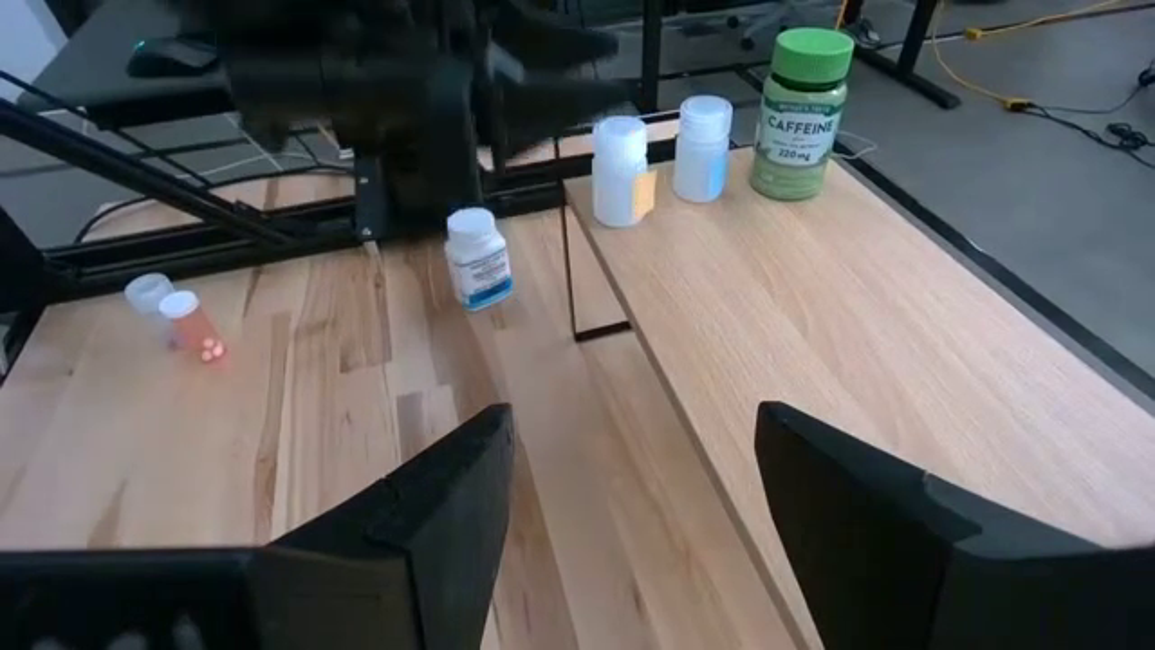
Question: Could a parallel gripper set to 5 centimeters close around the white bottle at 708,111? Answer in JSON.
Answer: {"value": true}

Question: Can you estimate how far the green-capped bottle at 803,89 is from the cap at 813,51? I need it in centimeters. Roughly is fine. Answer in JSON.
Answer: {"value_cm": 2}

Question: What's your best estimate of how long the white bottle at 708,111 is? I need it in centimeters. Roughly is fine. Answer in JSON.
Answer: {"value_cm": 6}

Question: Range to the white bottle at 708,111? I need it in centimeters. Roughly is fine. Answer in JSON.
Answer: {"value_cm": 35}

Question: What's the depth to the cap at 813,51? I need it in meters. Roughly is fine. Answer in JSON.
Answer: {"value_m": 0.33}

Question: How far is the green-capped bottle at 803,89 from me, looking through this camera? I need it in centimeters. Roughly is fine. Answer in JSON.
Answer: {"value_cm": 34}

